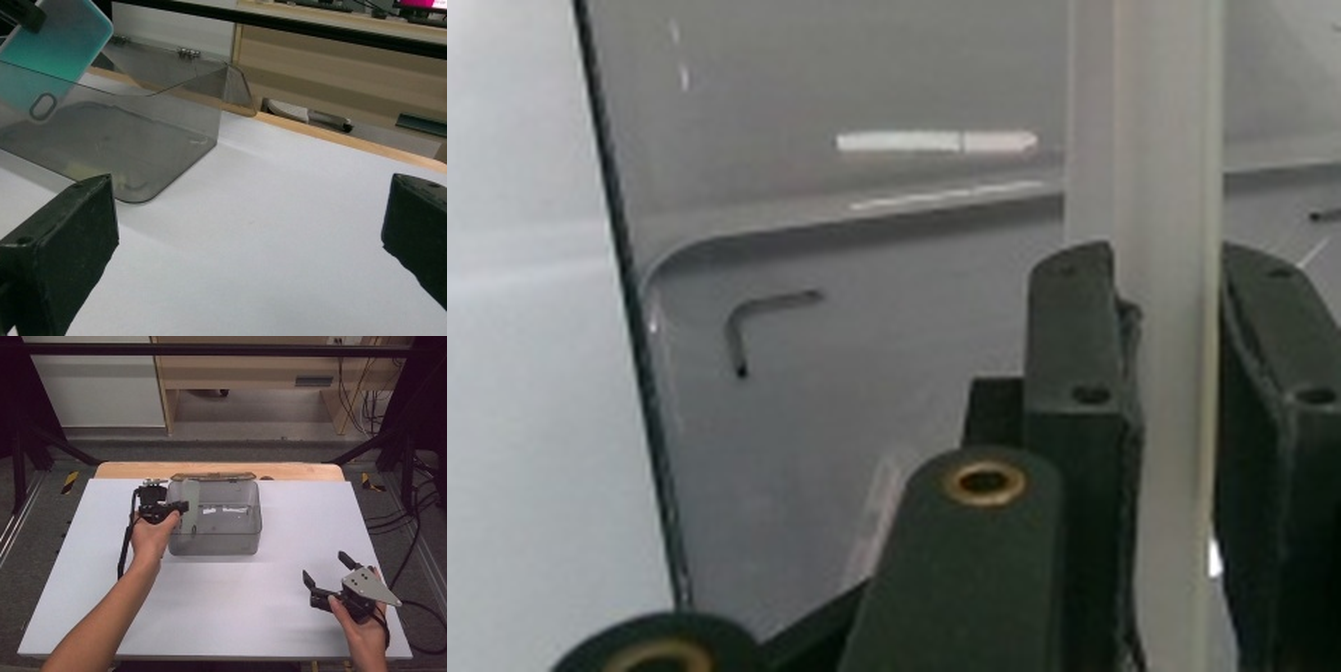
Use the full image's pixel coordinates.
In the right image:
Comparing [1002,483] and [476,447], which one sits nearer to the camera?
[1002,483]

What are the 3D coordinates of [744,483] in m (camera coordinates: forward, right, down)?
(0.211, -0.029, 0.030)

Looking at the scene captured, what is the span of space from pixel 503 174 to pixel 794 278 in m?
0.07

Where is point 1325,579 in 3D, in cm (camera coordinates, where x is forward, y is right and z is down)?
(7.6, 3.5, 2.0)

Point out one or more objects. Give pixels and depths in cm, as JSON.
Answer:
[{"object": "box floor", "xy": [848, 292], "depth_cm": 23.6}]

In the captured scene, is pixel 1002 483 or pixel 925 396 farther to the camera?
pixel 925 396

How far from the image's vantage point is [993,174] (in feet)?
0.84

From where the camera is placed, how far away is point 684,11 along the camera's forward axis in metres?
0.17

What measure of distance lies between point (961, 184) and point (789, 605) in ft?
0.37

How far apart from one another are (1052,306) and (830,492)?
127 mm

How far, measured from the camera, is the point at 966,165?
9.94 inches

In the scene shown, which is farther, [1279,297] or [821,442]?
[821,442]

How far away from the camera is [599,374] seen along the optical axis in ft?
0.72

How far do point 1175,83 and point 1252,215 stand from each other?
0.20 meters

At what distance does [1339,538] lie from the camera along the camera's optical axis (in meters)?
0.07

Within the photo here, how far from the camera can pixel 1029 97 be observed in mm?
234

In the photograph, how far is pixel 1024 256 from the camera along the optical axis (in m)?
0.25

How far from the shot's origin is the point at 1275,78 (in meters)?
0.25
